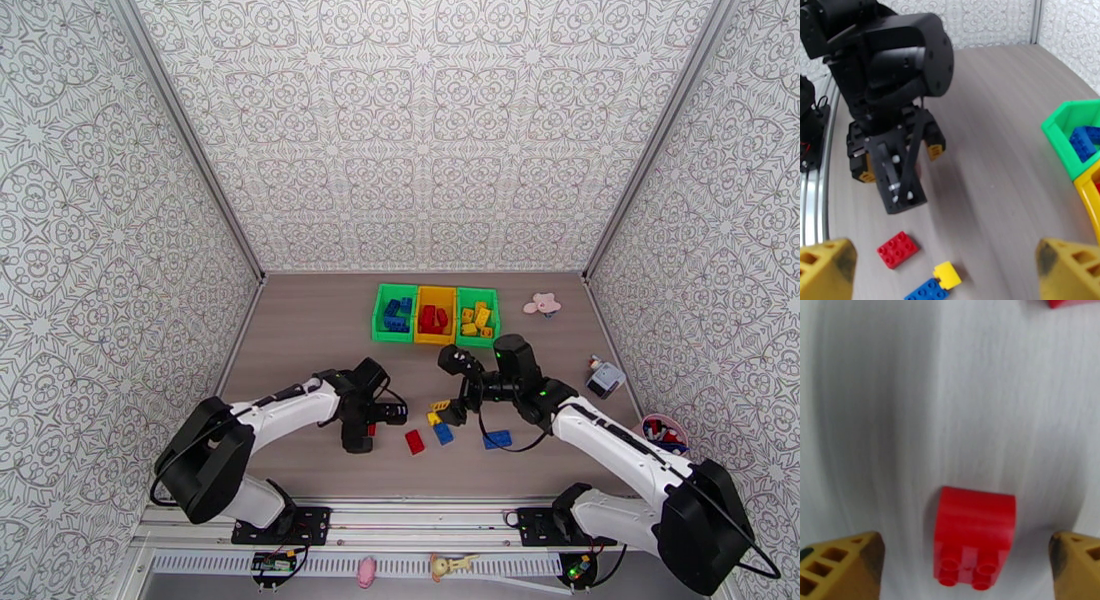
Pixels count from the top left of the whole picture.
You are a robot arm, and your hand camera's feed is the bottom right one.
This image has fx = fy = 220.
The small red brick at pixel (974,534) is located 20 mm from the end effector's fingertips.
